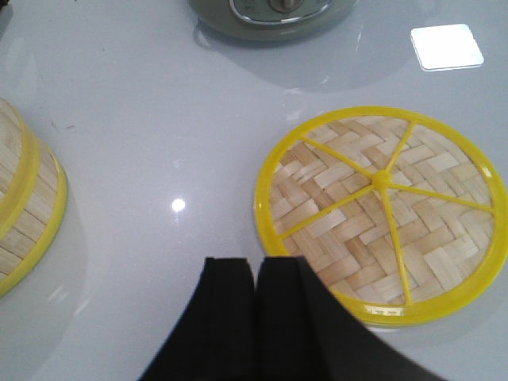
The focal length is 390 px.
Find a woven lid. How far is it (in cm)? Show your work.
Position in the image: (392, 205)
Edge pixels: (284, 138), (490, 283)
Size in pixels = √((490 − 284)² + (283 − 138)²) = 252 px
Physical size ≈ 21.6 cm
Distance = focal length × physical size ÷ size in pixels = 390 × 21.6 ÷ 252 = 33.4 cm
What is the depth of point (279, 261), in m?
0.12
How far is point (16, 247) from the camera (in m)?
0.35
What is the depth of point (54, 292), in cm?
35.7
